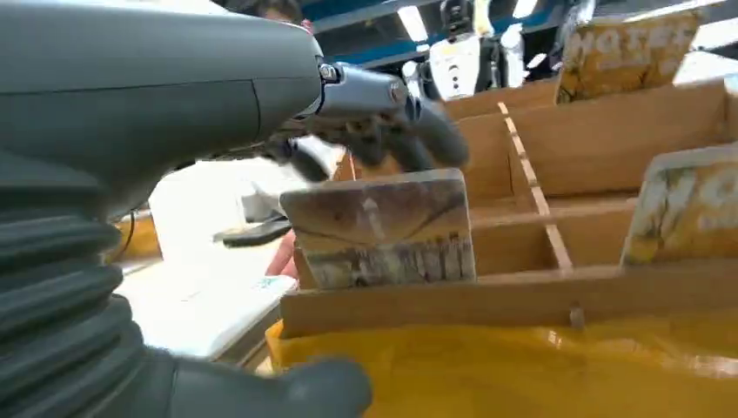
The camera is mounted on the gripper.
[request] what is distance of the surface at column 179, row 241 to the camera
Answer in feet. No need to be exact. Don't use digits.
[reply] two feet
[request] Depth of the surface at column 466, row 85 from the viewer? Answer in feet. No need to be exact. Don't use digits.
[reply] seven feet
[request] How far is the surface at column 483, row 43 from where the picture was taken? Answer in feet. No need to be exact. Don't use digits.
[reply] six feet
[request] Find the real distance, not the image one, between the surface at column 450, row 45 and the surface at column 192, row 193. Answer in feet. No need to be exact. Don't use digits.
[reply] six feet
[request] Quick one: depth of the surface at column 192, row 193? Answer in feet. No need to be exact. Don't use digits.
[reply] two feet
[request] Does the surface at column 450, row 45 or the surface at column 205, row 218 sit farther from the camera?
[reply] the surface at column 450, row 45
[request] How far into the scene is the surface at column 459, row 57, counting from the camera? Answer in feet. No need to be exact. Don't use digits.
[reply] seven feet
